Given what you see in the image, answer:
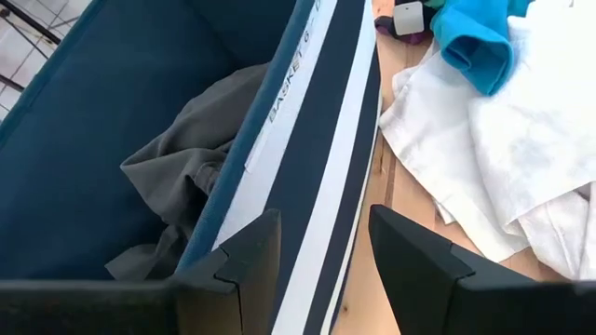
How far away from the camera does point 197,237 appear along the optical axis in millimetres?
114

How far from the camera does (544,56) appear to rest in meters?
0.29

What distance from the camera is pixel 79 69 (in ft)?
1.01

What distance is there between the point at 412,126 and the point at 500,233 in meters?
0.16

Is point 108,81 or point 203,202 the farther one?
point 108,81

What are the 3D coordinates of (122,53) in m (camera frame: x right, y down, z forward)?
(-0.202, -0.133, 0.338)

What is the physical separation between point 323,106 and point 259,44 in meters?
0.26

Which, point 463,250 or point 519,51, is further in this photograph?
point 519,51

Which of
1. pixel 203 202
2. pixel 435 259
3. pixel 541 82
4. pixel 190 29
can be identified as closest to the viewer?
pixel 435 259

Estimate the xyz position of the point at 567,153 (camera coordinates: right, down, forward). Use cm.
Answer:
(22.9, -1.5, 25.5)

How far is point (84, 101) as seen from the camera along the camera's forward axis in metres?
0.31

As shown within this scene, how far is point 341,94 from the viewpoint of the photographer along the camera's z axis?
22.8 centimetres

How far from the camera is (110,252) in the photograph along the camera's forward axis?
0.32 metres

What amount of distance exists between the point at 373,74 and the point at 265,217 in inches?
10.93

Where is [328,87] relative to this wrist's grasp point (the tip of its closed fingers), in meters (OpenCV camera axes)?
(0.009, -0.075, 0.093)

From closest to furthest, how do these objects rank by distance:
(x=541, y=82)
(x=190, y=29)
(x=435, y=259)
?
(x=435, y=259) → (x=541, y=82) → (x=190, y=29)

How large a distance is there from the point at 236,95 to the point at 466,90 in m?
0.28

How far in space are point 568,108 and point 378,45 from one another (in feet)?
0.88

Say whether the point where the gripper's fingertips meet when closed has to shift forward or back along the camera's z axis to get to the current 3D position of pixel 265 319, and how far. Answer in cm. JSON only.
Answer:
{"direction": "back", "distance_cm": 2.9}

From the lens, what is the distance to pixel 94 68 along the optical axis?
31.9 cm

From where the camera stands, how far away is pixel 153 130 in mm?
371

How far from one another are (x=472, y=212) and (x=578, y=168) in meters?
0.09

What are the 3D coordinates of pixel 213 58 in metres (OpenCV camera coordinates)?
(-0.123, -0.159, 0.425)

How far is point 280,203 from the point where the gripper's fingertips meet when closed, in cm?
5.5

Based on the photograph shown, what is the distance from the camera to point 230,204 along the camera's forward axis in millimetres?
122

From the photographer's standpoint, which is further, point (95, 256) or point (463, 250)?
point (95, 256)

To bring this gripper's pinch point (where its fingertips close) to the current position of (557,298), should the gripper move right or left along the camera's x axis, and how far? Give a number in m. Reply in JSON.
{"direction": "right", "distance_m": 0.023}
